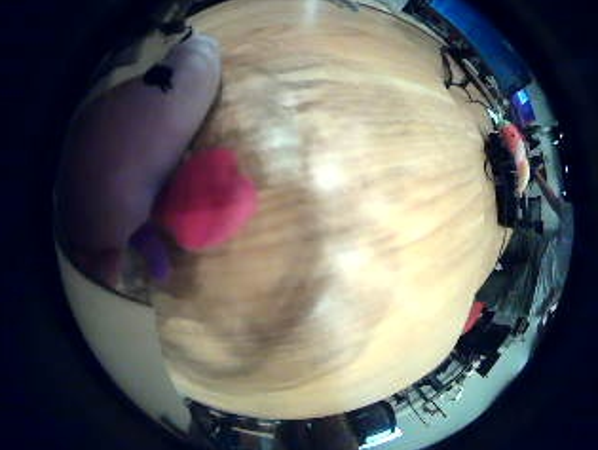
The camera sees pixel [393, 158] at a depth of 5.4 centimeters.
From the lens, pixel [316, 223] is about 5.7 centimeters away.
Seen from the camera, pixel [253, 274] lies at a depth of 5.9 centimeters.
